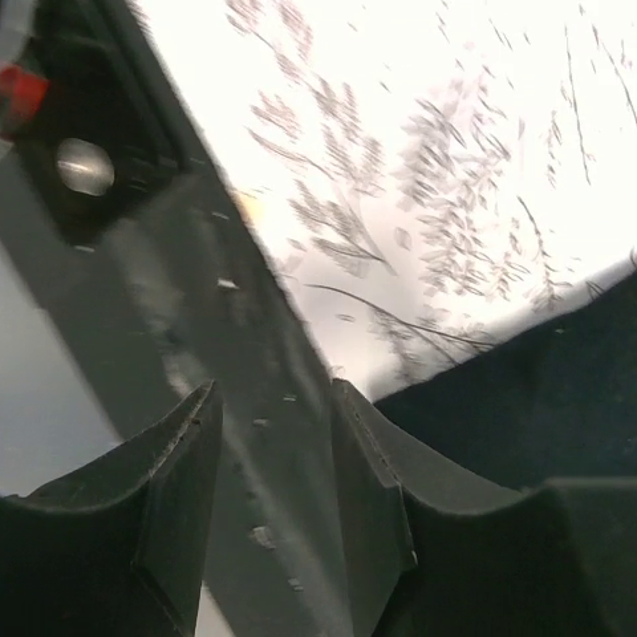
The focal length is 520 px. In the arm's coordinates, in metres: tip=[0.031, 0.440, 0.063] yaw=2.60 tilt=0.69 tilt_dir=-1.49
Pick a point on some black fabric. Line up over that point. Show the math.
Black fabric: pixel (593, 394)
Where the gripper would land: (330, 343)
Gap right in the picture ≈ 0.082 m
Gap up in the picture ≈ -0.001 m
Picture right, in the arm's axes = (cos(yaw), sin(yaw)) = (cos(2.60), sin(2.60)) = (-0.857, 0.516)
Picture up, in the arm's axes = (-sin(yaw), cos(yaw)) = (-0.516, -0.857)
Move = gap right · picture right + gap up · picture up = 0.082 · (-0.857, 0.516) + (-0.001) · (-0.516, -0.857) = (-0.070, 0.043) m
New position = tip + move = (0.031, 0.440) + (-0.070, 0.043) = (-0.039, 0.483) m
Length of the move = √((-0.070)² + 0.043²) = 0.082 m
Lined up already (within 0.02 m)? 0.082 ≥ 0.02, so no
